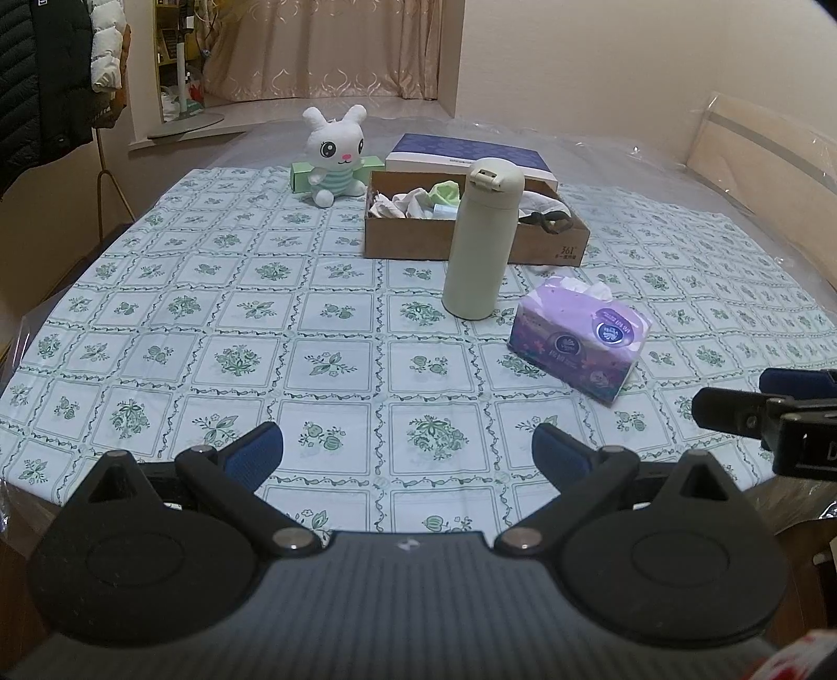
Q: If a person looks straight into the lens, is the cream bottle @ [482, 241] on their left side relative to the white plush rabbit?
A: yes
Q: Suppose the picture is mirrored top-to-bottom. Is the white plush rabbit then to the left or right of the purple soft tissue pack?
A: left
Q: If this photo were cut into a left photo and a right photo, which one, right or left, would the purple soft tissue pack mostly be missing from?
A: left
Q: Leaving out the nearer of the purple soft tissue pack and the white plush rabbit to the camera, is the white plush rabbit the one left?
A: yes
